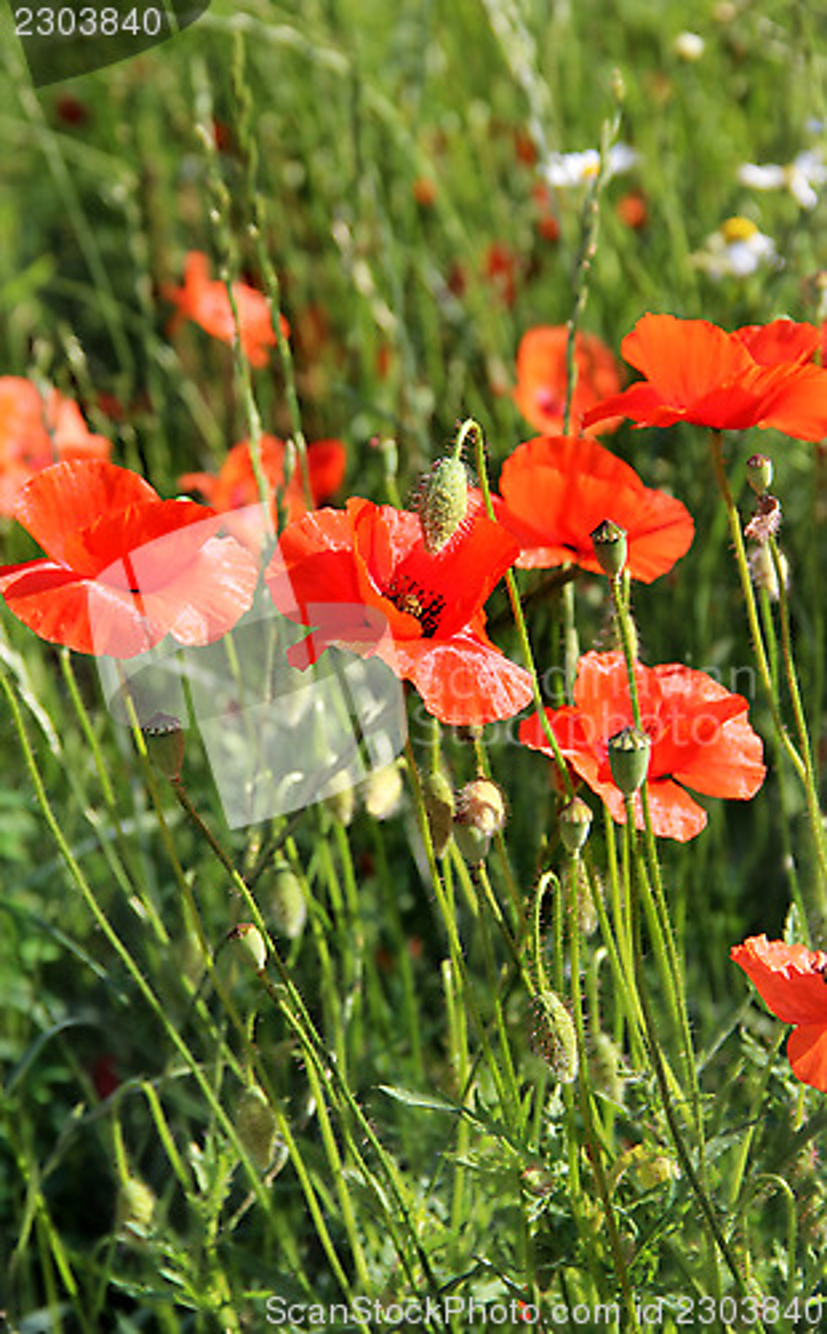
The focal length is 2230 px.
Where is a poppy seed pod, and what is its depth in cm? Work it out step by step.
Pixel: (441, 502)
Edges: (430, 553), (452, 457)
Apparent size = sqrt((452 - 430)^2 + (553 - 457)^2) = 98 px
True size: about 2.2 cm
Depth = focal length * true size / apparent size = 2230 * 2.2 / 98 = 50.1 cm
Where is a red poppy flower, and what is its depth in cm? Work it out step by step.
Pixel: (404, 604)
Edges: (286, 529), (529, 684)
Apparent size = sqrt((529 - 286)^2 + (684 - 529)^2) = 288 px
True size: about 6.7 cm
Depth = focal length * true size / apparent size = 2230 * 6.7 / 288 = 51.9 cm
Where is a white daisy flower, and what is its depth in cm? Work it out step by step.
Pixel: (585, 166)
Edges: (542, 174), (638, 156)
Apparent size = sqrt((638 - 542)^2 + (174 - 156)^2) = 98 px
True size: about 4.4 cm
Depth = focal length * true size / apparent size = 2230 * 4.4 / 98 = 100.1 cm
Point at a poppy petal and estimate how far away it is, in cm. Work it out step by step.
Pixel: (465, 679)
Edges: (396, 657), (529, 700)
Apparent size = sqrt((529 - 396)^2 + (700 - 657)^2) = 140 px
True size: about 3.2 cm
Depth = focal length * true size / apparent size = 2230 * 3.2 / 140 = 51.0 cm
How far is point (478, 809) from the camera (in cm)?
52.1
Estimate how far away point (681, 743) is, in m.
0.56
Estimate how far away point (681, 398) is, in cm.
54.3
